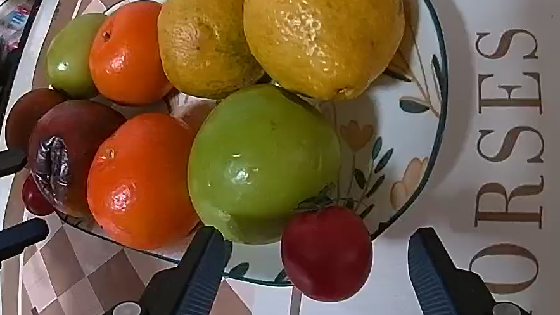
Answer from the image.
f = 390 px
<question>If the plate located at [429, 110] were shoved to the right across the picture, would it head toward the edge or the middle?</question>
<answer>The edge.</answer>
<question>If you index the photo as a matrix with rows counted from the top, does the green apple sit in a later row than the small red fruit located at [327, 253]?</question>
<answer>No.</answer>
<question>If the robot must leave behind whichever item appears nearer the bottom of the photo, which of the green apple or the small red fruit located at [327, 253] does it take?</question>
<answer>The green apple.</answer>
